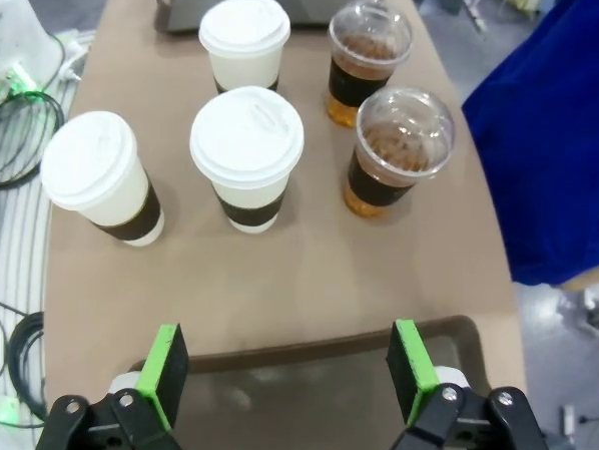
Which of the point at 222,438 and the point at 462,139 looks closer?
the point at 222,438

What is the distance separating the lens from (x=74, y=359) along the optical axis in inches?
13.43

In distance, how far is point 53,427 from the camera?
6.8 centimetres

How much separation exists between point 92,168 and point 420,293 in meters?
0.361

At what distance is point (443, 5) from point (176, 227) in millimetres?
2309

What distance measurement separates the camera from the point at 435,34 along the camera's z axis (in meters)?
1.794

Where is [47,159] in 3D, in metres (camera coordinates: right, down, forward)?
(-0.207, -0.054, 0.245)

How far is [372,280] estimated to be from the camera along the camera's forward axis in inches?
15.99

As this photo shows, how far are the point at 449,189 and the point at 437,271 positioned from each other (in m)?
0.115

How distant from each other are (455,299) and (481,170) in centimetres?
19.6

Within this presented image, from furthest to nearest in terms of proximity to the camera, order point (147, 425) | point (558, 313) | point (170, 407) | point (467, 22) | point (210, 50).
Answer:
1. point (467, 22)
2. point (558, 313)
3. point (210, 50)
4. point (170, 407)
5. point (147, 425)

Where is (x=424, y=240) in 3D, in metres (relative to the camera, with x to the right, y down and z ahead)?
(0.153, 0.018, 0.429)

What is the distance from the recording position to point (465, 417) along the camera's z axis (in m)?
0.083

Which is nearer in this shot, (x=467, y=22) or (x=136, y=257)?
(x=136, y=257)

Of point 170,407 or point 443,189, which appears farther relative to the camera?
point 443,189

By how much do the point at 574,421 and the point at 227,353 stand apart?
1.808 m

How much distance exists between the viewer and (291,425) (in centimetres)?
34.0

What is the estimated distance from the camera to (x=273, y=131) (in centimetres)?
26.6

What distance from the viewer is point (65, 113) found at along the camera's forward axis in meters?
0.612

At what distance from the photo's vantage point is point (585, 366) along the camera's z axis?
50.29 inches

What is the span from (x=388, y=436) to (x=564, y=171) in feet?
1.292

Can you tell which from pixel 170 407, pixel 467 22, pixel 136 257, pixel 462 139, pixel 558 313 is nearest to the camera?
pixel 170 407

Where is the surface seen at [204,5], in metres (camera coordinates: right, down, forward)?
(-0.163, -0.383, 0.538)
